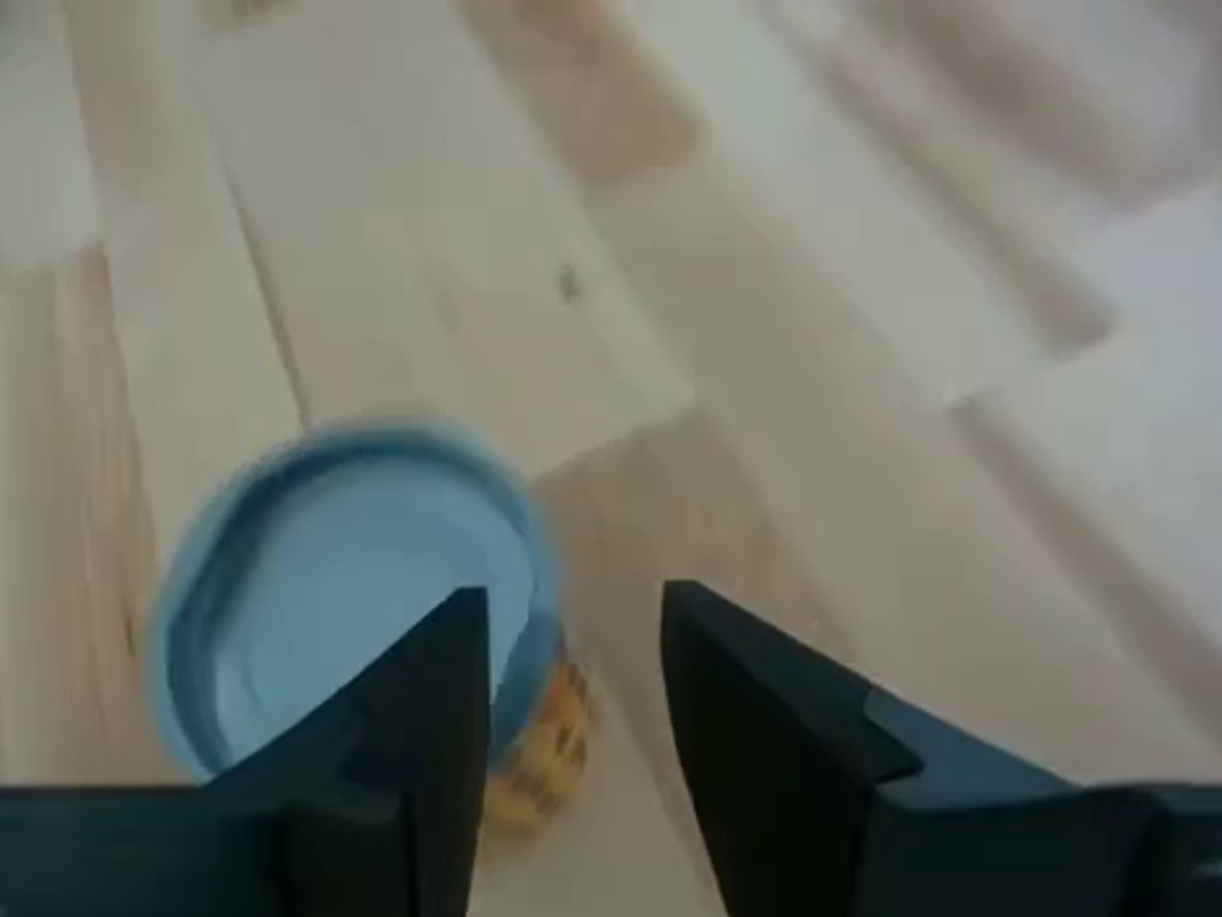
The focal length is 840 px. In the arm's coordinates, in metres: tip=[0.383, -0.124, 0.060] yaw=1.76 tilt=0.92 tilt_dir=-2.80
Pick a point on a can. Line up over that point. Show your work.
Can: at (348, 622)
Spot straight below the gripper: (615, 748)
Gap right in the picture ≈ -0.036 m
Gap up in the picture ≈ 0.007 m
Picture right, in the arm's axes = (cos(yaw), sin(yaw)) = (cos(1.76), sin(1.76)) = (-0.188, 0.982)
Picture up, in the arm's axes = (-sin(yaw), cos(yaw)) = (-0.982, -0.188)
Move = gap right * picture right + gap up * picture up = -0.036 * (-0.188, 0.982) + 0.007 * (-0.982, -0.188) = (0.000, -0.037) m
New position = tip + move = (0.383, -0.124) + (0.000, -0.037) = (0.383, -0.161) m
Length of the move = sqrt(0.000^2 + (-0.037)^2) = 0.037 m
Lined up before the move (within 0.02 m)? 0.037 >= 0.02, so no
